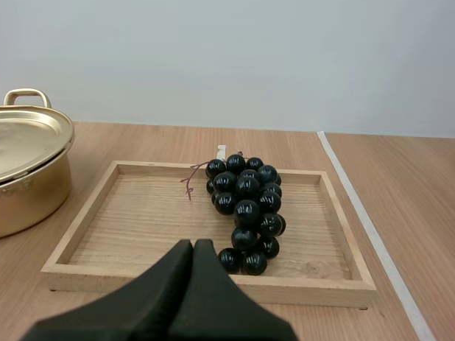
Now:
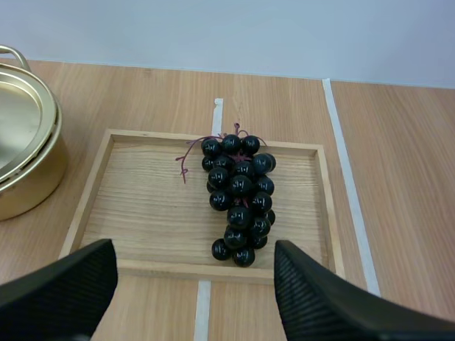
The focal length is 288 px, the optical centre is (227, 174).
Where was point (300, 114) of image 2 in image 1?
[300, 156]
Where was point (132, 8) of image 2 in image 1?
[147, 71]
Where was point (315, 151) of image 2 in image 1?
[319, 177]
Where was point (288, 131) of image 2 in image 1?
[290, 168]
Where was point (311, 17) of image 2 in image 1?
[300, 74]
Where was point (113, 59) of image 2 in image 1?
[125, 117]
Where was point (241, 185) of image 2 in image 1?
[248, 185]
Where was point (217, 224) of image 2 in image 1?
[223, 241]
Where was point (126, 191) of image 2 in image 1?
[126, 212]
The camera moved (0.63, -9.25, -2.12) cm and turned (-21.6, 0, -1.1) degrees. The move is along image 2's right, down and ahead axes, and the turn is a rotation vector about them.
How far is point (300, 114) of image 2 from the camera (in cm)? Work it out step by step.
Same point in image 1: (300, 156)
Lens distortion: small
Corrected for the turn = (300, 156) rotated by (21.6, 0, 1.1) degrees = (309, 40)
Parallax in y = 40 - 114 = -74 px
Pixels from centre = 40 - 174 = -134 px
Depth = (focal length · move down - pixels from centre · move ahead) / parallax = (288 · (-9.25) - (-134) · (-2.12)) / (-74) = (-2664 - 284.08) / (-74) = -2948.08 / (-74) = 39.8 cm
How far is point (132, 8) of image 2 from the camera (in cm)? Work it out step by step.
Same point in image 1: (147, 71)
Lens distortion: small
Corrected for the turn = (147, 71) rotated by (21.6, 0, 1.1) degrees = (130, -81)
Parallax in y = -81 - 8 = -89 px
Pixels from centre = -81 - 174 = -255 px
Depth = (focal length · move down - pixels from centre · move ahead) / parallax = (288 · (-9.25) - (-255) · (-2.12)) / (-89) = (-2664 - 540.6) / (-89) = -3204.6 / (-89) = 36.0 cm
